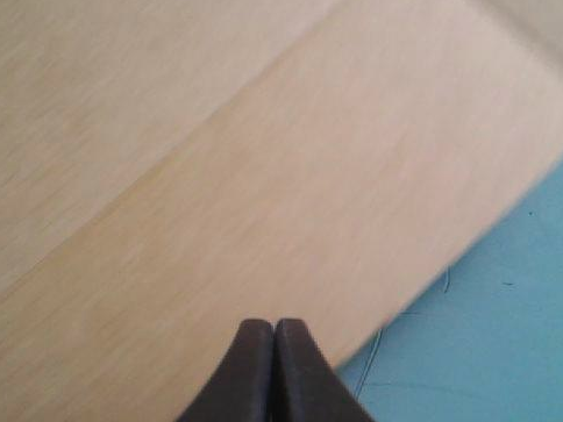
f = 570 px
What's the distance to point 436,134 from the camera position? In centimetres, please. 23.7 centimetres
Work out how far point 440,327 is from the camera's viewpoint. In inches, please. 9.2 inches
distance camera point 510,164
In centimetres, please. 23.3 centimetres
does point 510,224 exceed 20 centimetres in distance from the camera Yes
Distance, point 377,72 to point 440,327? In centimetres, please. 10.9 centimetres
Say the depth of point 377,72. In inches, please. 9.6 inches
